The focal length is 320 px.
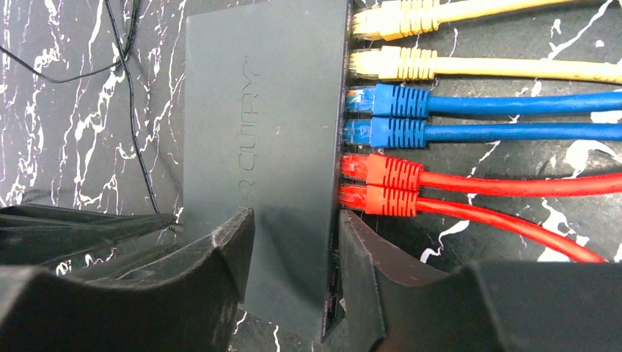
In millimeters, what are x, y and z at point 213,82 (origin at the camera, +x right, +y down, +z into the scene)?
(-51, -51, 166)

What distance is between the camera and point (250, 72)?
0.154 meters

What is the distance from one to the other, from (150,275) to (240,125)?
100 mm

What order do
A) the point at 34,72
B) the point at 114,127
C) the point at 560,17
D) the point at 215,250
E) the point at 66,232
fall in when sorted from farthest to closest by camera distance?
the point at 34,72 > the point at 114,127 > the point at 66,232 > the point at 560,17 > the point at 215,250

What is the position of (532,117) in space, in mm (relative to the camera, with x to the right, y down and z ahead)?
(84, -23, 120)

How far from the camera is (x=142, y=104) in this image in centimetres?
24.5

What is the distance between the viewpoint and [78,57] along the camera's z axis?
0.948 feet

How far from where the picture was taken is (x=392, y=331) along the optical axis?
6.1cm

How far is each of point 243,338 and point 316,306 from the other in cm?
9.0

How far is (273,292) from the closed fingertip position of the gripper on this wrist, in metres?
0.042

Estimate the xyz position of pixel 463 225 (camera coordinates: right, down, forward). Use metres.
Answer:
(0.065, 0.020, 0.135)

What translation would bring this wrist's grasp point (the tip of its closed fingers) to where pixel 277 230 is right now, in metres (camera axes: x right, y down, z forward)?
(-0.009, 0.007, 0.005)

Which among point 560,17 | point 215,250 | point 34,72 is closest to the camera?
point 215,250

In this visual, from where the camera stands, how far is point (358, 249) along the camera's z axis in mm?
94

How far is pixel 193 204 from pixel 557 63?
179 millimetres

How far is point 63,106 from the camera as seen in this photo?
312 mm

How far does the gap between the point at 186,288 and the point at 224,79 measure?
0.121 m

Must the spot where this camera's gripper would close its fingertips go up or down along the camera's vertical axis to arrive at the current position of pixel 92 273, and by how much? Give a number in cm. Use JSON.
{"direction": "down", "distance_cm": 2.6}

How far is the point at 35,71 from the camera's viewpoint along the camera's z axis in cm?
33.6

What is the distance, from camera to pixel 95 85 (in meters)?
0.278

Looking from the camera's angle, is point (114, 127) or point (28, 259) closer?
point (28, 259)

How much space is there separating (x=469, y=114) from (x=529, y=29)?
36 mm

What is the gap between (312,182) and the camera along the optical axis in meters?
0.144

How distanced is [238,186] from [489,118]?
0.388 feet

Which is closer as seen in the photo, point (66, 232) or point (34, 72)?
point (66, 232)

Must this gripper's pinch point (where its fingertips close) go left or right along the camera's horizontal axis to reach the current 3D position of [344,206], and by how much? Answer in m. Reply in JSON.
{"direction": "right", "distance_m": 0.023}
